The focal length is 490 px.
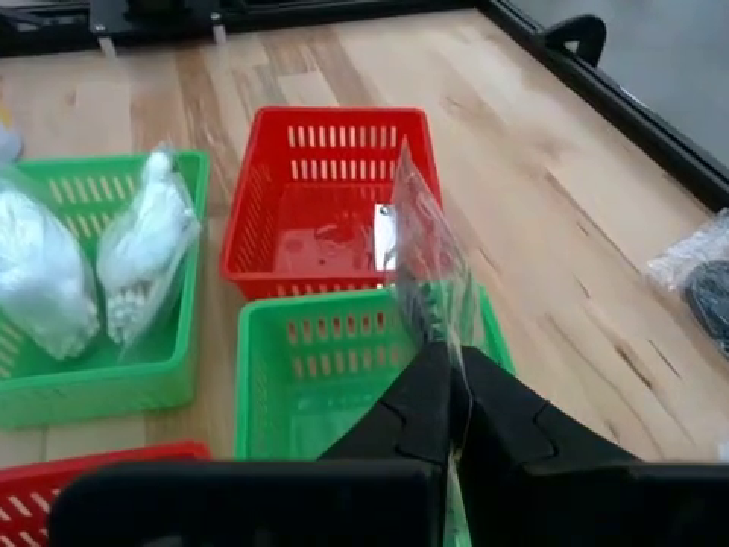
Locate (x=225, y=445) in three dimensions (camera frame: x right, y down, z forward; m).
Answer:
(-0.067, 0.083, 0.243)

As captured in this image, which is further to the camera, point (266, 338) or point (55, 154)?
point (55, 154)

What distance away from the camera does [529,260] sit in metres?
0.322

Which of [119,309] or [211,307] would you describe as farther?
[211,307]

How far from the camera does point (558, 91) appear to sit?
469mm

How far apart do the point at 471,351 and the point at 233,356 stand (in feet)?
0.664

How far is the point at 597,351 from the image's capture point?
0.274m

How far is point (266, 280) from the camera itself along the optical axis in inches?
9.36

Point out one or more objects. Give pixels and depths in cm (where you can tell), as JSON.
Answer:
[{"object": "white packets", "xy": [75, 249], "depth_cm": 26.1}, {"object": "red basket", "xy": [325, 198], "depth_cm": 35.9}, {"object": "clear glossy film packet", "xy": [424, 266]}]

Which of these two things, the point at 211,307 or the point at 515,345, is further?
the point at 211,307

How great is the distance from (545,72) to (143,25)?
0.408 metres

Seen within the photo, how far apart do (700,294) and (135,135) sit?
431 mm

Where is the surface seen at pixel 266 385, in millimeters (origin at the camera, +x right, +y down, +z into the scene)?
(-45, 52, 231)

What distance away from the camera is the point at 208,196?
0.365 metres

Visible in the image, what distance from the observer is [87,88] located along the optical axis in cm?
46.4

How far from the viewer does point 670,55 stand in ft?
8.198

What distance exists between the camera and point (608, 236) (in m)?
0.337

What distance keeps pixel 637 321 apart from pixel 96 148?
1.362ft
